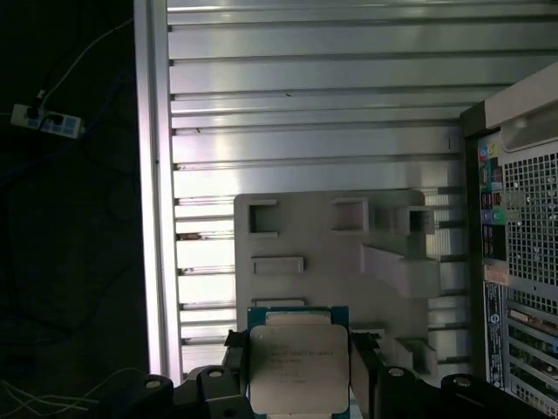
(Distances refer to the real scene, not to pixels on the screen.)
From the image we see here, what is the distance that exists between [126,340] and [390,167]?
114.9 cm

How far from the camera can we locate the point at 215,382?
101 mm

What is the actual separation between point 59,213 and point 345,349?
1.31 meters

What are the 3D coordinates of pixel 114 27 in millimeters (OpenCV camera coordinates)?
(-584, -662, 1213)

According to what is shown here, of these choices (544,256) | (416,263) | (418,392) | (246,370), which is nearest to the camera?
(418,392)

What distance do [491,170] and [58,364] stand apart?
55.86 inches

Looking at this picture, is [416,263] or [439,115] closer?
[416,263]

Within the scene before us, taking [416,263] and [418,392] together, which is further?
[416,263]

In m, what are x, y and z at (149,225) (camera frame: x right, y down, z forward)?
(-0.146, 0.013, 0.388)

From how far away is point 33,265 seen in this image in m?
1.18

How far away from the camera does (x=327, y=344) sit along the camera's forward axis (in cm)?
14.4

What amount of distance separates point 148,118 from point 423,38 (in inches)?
13.01

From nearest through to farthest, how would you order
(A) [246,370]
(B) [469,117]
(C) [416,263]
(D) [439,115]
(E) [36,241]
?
(A) [246,370] < (C) [416,263] < (B) [469,117] < (D) [439,115] < (E) [36,241]

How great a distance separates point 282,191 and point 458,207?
8.10 inches

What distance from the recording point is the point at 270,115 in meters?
0.39

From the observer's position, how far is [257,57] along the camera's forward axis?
39.4cm

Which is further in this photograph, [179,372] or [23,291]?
[23,291]

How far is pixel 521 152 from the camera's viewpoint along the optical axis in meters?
0.32

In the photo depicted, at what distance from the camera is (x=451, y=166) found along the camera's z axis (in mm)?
400

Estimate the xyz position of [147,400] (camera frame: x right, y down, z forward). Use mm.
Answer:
(-36, 51, 94)

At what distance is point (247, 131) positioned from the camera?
1.298 feet

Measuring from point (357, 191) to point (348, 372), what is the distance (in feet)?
0.90

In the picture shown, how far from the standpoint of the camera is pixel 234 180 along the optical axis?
392 millimetres
